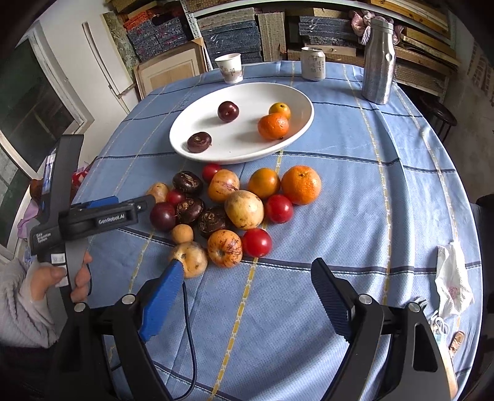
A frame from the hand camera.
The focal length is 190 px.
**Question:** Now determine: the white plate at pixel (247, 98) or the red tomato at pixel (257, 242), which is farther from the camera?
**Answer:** I think the white plate.

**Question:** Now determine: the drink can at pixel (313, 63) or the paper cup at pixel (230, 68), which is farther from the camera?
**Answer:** I think the paper cup.

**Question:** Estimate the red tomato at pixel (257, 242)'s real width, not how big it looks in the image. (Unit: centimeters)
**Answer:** Roughly 3.1 cm.

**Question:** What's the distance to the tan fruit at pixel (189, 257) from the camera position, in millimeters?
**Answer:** Close to 191 mm.

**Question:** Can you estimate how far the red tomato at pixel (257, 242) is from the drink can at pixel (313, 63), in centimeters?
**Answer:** roughly 45.0 cm

